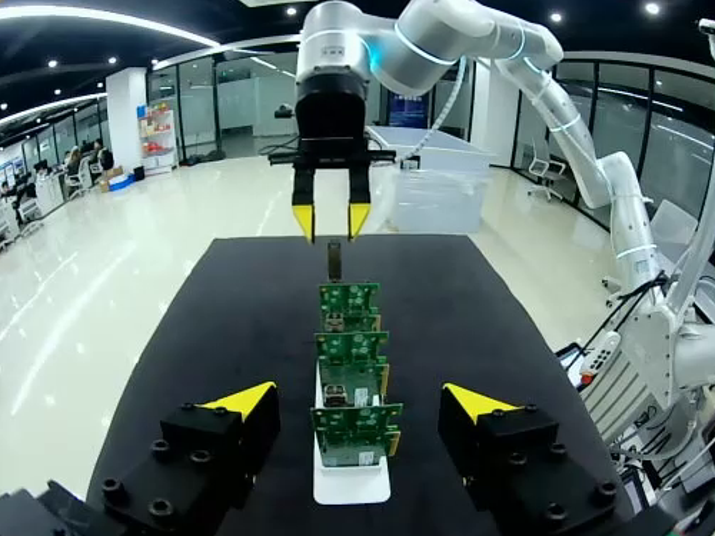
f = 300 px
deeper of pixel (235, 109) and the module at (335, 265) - Pixel (235, 109)
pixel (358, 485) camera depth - 0.26 meters
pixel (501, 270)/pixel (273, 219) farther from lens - Pixel (273, 219)
